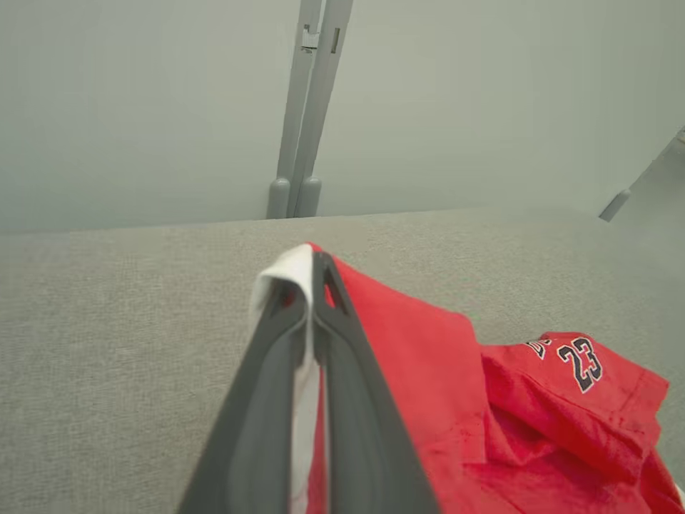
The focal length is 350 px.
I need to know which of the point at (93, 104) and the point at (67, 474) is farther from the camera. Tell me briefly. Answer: The farther one is the point at (93, 104).
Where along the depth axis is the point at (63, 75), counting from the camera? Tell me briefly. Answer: Looks like 396 millimetres.
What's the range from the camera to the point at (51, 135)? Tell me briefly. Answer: I'd say 435 millimetres.
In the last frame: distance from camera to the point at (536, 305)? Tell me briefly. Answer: That's 402 millimetres.
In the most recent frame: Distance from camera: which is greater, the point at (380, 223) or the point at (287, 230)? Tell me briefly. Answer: The point at (380, 223) is further away.
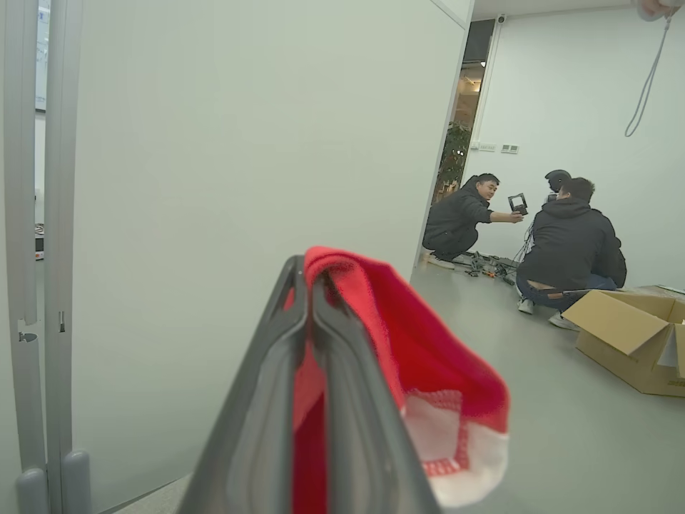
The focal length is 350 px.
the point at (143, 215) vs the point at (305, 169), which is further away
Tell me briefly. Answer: Farther: the point at (305, 169)
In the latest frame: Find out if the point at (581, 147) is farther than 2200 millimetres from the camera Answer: yes
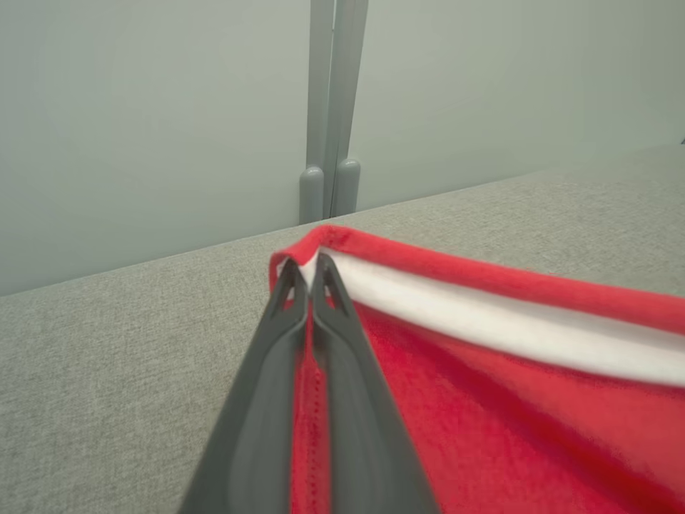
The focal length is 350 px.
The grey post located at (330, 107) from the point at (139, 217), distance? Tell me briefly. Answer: ~310 millimetres
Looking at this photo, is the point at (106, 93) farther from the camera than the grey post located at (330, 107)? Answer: no
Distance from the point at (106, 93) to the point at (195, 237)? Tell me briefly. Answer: I'd say 231 millimetres.
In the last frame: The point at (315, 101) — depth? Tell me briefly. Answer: I'd estimate 464 millimetres.
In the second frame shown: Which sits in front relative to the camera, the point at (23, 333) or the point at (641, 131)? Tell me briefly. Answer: The closer one is the point at (23, 333).
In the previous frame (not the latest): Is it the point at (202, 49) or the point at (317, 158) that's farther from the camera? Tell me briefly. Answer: Farther: the point at (317, 158)
